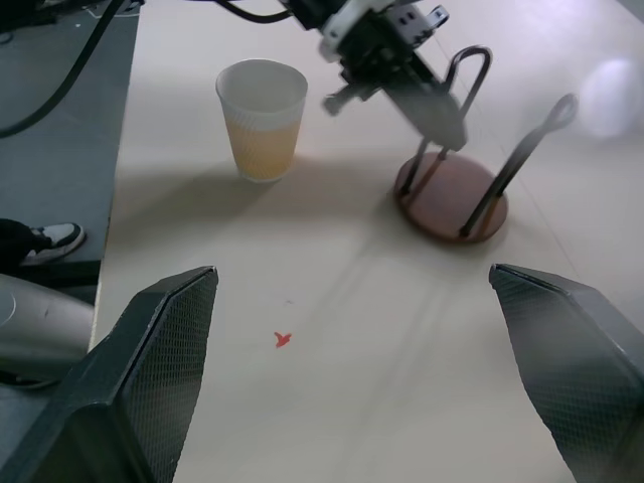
Q: Can you see the holder? Format: JSON
A: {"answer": true}
Q: Estimate how far from the lens the spot at pixel (x=141, y=48) is. Answer in inches. Round it. Format: JSON
A: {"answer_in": 19}
